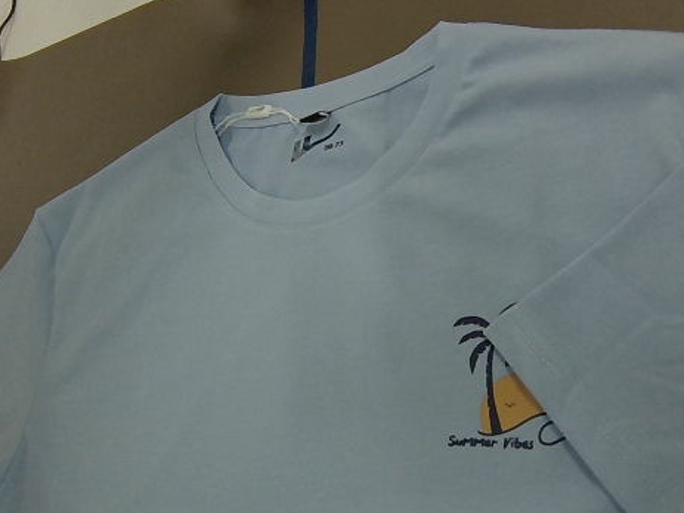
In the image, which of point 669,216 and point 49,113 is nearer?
point 669,216

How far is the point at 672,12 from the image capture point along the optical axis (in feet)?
1.11

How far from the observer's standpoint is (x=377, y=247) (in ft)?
1.23

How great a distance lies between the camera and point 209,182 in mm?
457

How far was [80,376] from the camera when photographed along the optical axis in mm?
449

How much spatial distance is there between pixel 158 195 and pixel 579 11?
0.954 ft

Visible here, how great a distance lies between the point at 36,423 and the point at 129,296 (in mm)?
102

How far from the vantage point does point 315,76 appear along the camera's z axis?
44.5 cm

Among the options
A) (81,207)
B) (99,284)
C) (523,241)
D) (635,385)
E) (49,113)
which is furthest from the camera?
(49,113)

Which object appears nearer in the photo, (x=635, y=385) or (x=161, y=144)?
(x=635, y=385)

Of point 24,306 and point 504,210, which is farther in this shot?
point 24,306

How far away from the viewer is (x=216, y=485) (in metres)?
0.37

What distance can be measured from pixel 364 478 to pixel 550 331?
0.11 metres

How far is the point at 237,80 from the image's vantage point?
0.48 metres

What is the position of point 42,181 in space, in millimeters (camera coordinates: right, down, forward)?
(-232, -58, 547)

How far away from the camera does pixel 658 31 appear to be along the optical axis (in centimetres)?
33.9

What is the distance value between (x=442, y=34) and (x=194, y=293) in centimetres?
21.7

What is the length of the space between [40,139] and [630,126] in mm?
453

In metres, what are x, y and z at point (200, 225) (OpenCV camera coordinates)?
(-0.091, -0.020, 0.446)

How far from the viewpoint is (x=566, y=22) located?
36.8 cm

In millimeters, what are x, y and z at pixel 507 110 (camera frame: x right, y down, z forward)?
(89, -79, 366)

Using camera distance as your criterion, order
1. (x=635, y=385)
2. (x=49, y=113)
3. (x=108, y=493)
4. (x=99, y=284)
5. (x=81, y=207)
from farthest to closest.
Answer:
(x=49, y=113)
(x=81, y=207)
(x=99, y=284)
(x=108, y=493)
(x=635, y=385)

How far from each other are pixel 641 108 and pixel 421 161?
0.383 feet
